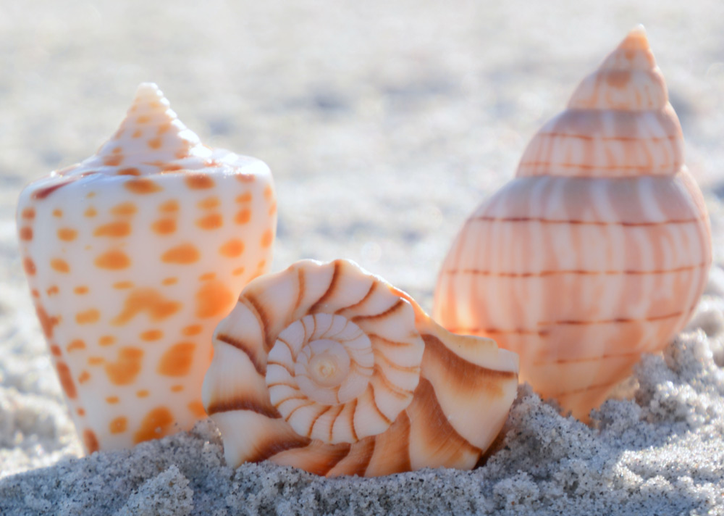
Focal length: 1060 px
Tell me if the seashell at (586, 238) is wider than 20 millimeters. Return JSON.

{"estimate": true}

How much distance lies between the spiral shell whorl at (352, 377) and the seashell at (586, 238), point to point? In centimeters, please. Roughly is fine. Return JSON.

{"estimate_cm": 4}

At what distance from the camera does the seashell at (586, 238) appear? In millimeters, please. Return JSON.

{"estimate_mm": 158}

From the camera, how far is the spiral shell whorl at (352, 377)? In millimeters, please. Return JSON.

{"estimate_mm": 141}

